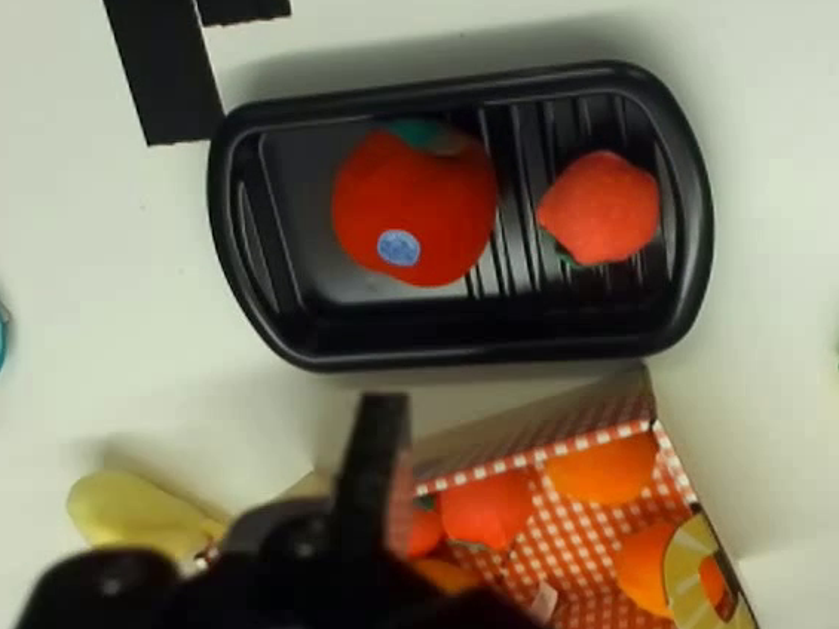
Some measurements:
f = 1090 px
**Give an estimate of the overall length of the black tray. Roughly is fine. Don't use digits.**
two hundred sixty-three millimetres

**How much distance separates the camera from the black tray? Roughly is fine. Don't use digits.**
six hundred nine millimetres

